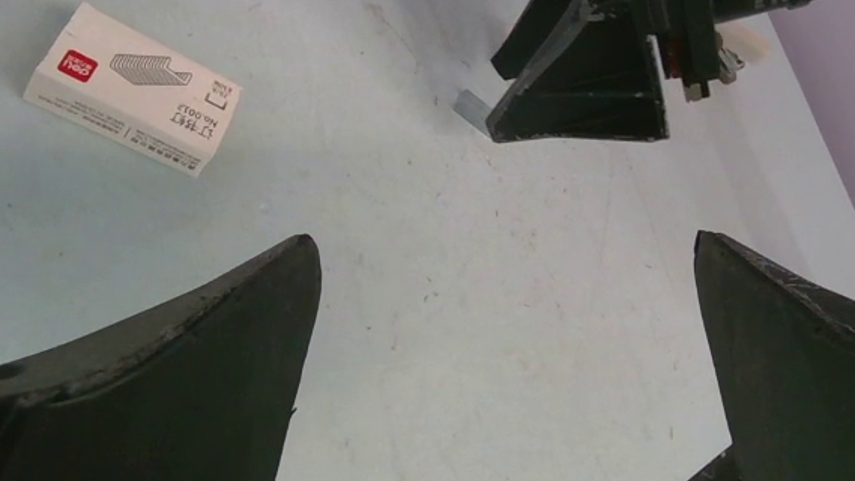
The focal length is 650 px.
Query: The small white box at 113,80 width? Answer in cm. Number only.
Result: 3.4
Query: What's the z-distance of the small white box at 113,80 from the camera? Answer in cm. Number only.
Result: 19.8
